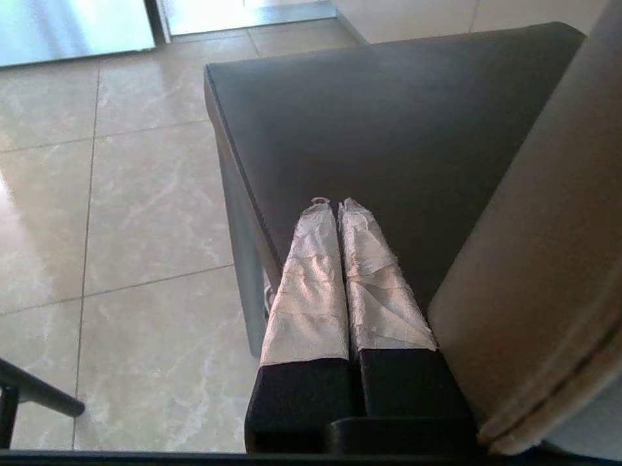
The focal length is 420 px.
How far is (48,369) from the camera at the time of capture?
2.601 ft

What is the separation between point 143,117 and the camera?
137.1 centimetres

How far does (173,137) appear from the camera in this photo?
1305 millimetres

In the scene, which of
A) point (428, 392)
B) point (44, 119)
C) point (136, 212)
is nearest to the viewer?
point (428, 392)

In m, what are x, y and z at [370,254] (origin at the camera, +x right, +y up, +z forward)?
(0.015, -0.005, 0.107)

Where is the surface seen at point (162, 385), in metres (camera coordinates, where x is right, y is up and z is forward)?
(-0.277, -0.285, 0.775)

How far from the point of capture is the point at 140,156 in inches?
48.85

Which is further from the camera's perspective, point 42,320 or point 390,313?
point 42,320

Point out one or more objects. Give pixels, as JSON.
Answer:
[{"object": "seat", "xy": [401, 130]}, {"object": "backrest", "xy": [563, 259]}]

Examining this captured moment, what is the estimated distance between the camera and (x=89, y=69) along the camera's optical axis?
62.34 inches

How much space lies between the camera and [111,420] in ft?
2.397

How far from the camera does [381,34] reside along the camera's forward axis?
1.383 meters

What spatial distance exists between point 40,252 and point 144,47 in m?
0.995

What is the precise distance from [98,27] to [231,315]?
127.4cm

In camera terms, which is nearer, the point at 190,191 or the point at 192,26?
the point at 190,191

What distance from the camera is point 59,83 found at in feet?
4.985

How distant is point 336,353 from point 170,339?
832 mm

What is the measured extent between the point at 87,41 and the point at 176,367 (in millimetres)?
1343
